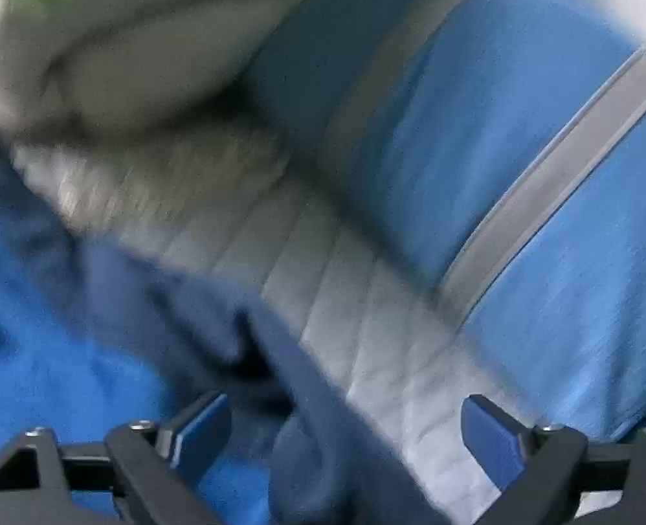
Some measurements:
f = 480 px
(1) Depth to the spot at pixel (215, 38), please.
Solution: The spot at pixel (215, 38) lies at roughly 49.4 centimeters from the camera.
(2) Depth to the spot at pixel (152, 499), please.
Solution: The spot at pixel (152, 499) lies at roughly 6.3 centimeters from the camera.
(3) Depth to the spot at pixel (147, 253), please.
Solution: The spot at pixel (147, 253) lies at roughly 38.2 centimeters from the camera.
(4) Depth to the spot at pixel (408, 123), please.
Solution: The spot at pixel (408, 123) lies at roughly 43.1 centimeters from the camera.
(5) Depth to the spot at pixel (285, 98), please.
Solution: The spot at pixel (285, 98) lies at roughly 52.3 centimeters from the camera.
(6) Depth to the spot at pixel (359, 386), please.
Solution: The spot at pixel (359, 386) lies at roughly 34.1 centimeters from the camera.
